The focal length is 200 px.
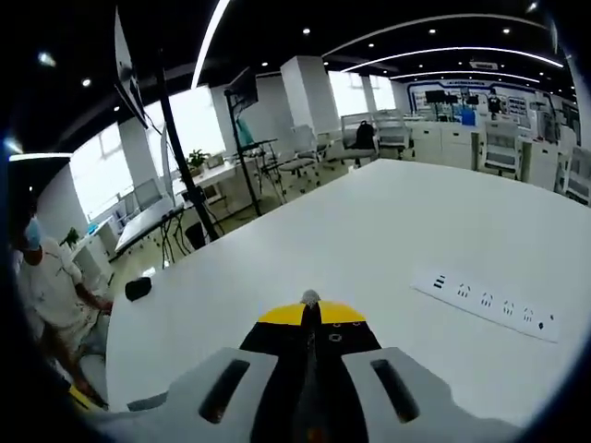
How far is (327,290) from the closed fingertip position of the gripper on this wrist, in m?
0.16

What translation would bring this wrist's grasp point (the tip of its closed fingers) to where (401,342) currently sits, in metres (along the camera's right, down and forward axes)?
(0.099, 0.092, 0.042)

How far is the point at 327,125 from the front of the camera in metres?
4.18

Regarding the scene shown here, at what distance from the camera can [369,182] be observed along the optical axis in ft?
2.06

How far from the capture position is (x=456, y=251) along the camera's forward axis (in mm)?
258

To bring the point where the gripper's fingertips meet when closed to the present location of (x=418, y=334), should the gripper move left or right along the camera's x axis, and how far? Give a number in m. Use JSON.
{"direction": "right", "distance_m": 0.122}

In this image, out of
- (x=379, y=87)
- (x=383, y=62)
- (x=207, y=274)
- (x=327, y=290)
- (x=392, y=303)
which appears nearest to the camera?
(x=392, y=303)

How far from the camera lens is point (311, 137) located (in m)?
3.11

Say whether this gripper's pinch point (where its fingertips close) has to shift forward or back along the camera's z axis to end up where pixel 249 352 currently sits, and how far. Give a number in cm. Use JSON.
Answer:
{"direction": "back", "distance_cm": 7.2}

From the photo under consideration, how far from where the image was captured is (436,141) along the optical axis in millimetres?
1883

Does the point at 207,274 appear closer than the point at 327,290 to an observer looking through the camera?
No

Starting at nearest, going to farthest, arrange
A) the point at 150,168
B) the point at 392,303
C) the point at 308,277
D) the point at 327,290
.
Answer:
the point at 392,303 → the point at 327,290 → the point at 308,277 → the point at 150,168

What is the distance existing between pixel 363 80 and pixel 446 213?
21.167 feet

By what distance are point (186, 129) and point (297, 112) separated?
2.65 m

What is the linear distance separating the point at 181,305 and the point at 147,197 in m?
3.50

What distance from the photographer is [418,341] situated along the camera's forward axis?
0.16m

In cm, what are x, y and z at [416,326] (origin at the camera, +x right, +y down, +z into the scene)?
(13.5, 13.4, 18.0)

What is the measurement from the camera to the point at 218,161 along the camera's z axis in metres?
2.69

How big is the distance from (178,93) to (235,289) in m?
4.95

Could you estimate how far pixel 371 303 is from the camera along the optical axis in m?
0.23

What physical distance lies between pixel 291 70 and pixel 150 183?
3.83 m

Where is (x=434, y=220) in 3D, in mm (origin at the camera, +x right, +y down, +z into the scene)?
(277, 10, 354)

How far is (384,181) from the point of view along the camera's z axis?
60.7 cm

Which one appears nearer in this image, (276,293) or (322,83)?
(276,293)

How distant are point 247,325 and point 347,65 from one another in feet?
20.82

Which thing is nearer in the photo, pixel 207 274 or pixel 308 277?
pixel 308 277

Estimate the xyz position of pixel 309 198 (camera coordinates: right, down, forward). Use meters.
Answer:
(0.014, -0.053, 0.614)
